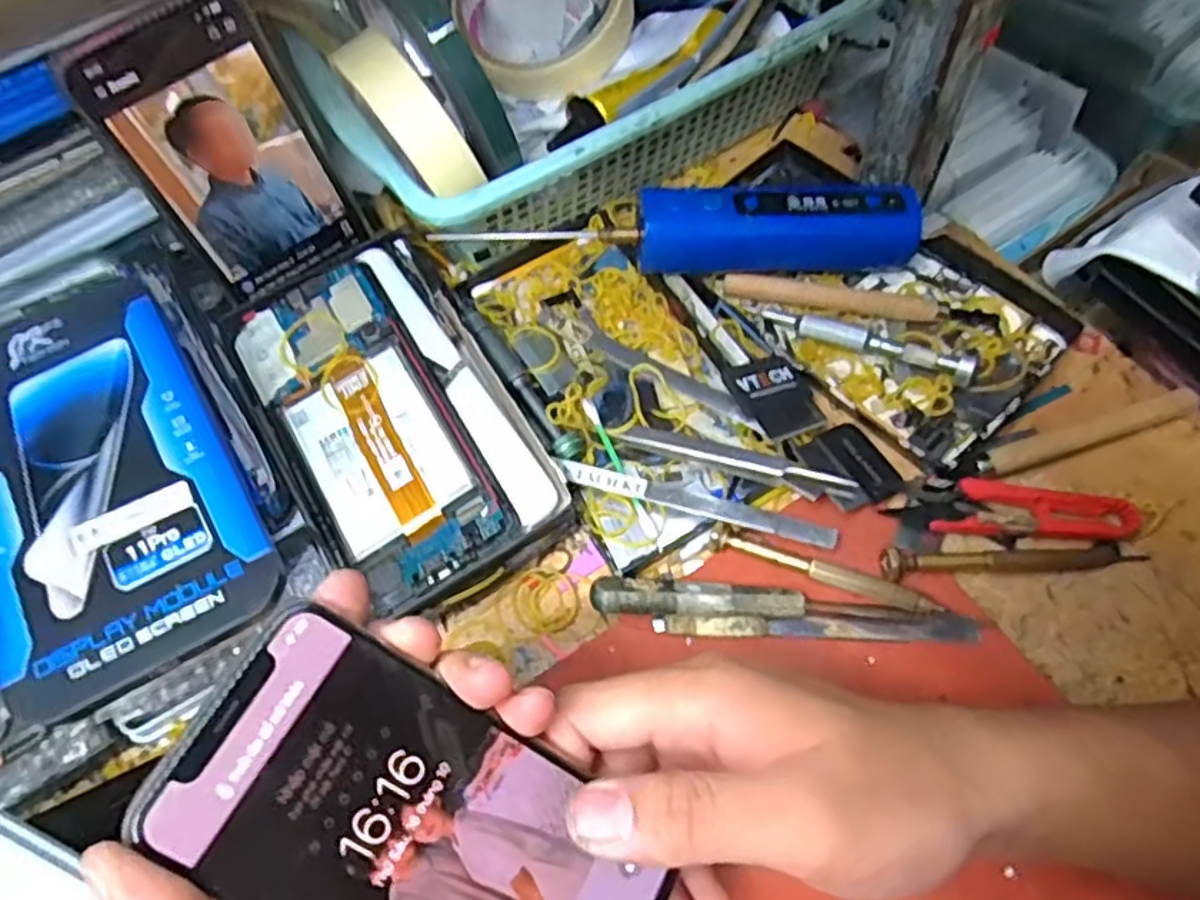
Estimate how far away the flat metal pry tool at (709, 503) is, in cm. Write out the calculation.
Edge pixels: (560, 468), (838, 540)
Real span across the line of sight ≈ 12.4 cm
Apparent span = √((838 − 560)² + (540 − 468)²) = 287 px
Focal length ≈ 810 px
Distance = focal length × real span / apparent span = 810 × 12.4 / 287 = 35.0 cm
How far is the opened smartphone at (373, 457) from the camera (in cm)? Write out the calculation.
Edge pixels: (291, 289), (453, 584)
Real span across the line of sight ≈ 14.7 cm
Apparent span = √((453 − 291)² + (584 − 289)²) = 337 px
Distance = focal length × real span / apparent span = 810 × 14.7 / 337 = 35.3 cm
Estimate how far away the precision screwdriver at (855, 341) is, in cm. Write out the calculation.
Edge pixels: (759, 315), (976, 373)
Real span across the line of sight ≈ 10.5 cm
Apparent span = √((976 − 759)² + (373 − 315)²) = 225 px
Distance = focal length × real span / apparent span = 810 × 10.5 / 225 = 37.8 cm
